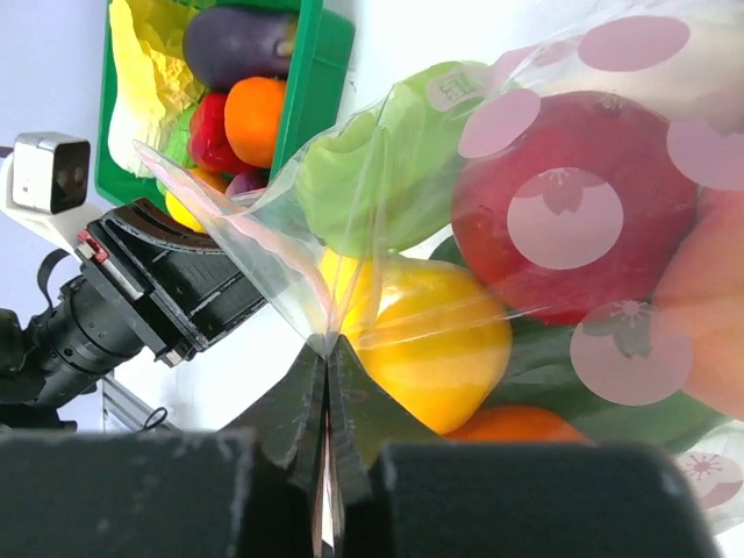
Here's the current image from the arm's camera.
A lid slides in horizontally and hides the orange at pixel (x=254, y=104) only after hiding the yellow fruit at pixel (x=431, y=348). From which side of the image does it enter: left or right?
right
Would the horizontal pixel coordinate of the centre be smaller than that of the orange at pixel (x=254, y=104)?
no
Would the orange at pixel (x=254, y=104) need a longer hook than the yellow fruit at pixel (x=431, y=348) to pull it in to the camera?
yes
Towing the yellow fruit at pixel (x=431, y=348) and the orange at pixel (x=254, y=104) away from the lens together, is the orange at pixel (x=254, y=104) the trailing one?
no
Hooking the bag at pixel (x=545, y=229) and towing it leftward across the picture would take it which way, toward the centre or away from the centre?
toward the centre
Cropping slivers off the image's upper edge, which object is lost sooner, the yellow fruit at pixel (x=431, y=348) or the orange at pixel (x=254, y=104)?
the orange
